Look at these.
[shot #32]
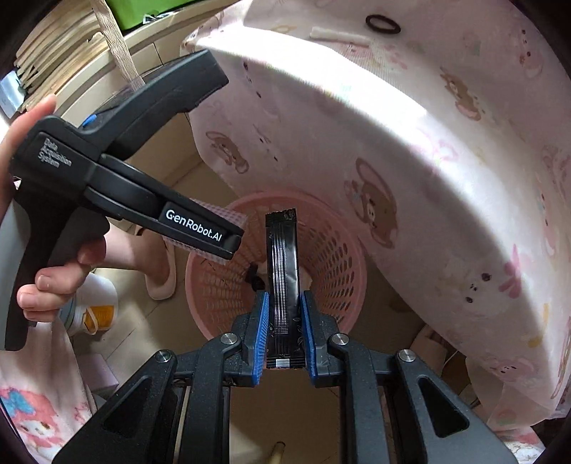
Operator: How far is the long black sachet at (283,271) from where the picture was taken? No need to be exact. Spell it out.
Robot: one hundred thirty millimetres
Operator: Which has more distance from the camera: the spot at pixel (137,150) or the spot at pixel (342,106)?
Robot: the spot at pixel (342,106)
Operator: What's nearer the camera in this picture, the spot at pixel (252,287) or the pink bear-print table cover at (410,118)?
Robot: the pink bear-print table cover at (410,118)
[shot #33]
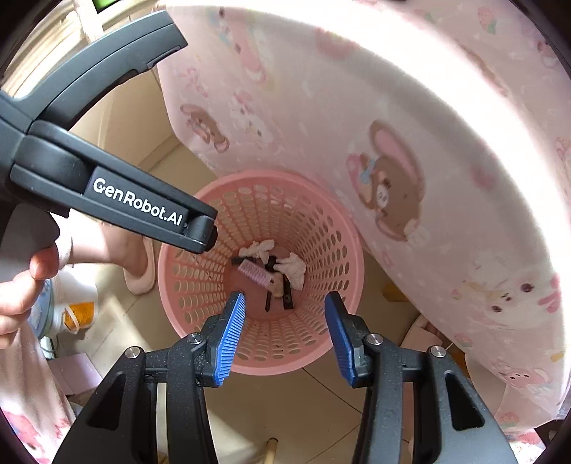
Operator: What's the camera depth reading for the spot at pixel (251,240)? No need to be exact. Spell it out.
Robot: four hundred forty-six millimetres
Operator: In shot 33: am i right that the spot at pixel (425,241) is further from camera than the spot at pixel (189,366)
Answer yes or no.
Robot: yes
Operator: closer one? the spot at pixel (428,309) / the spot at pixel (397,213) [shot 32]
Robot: the spot at pixel (397,213)
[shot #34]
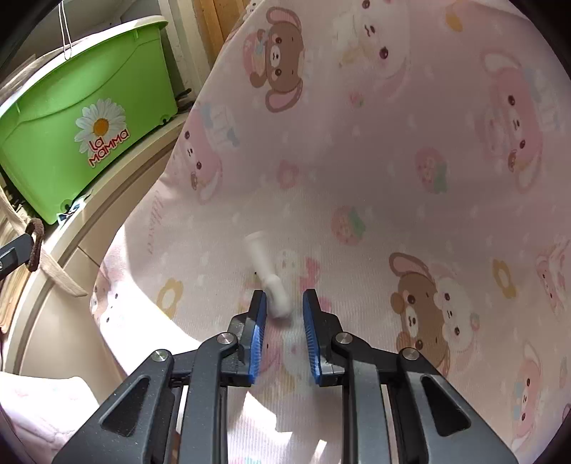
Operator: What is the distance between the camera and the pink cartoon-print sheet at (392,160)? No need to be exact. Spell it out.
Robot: one hundred thirty-four millimetres
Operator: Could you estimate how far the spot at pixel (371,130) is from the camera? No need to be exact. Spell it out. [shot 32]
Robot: ninety-four millimetres
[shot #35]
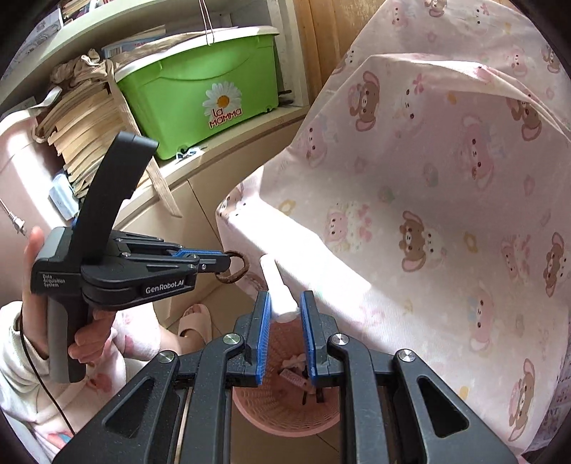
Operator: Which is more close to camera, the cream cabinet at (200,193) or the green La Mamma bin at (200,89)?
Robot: the green La Mamma bin
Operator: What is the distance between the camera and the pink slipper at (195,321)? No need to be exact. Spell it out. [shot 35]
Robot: five hundred ninety-seven millimetres
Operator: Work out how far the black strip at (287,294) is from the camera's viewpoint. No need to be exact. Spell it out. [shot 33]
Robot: four hundred thirty-three millimetres
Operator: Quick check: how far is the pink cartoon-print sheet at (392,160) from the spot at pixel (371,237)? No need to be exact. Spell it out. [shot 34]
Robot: fifty-eight millimetres
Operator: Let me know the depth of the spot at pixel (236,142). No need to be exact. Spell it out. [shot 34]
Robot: one hundred sixty-five millimetres
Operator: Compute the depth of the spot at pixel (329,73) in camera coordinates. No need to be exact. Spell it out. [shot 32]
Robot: one hundred four millimetres
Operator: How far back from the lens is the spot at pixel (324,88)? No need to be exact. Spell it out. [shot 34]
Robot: one hundred twenty millimetres
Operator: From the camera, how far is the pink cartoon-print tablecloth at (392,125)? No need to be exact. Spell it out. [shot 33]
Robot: sixty-eight millimetres
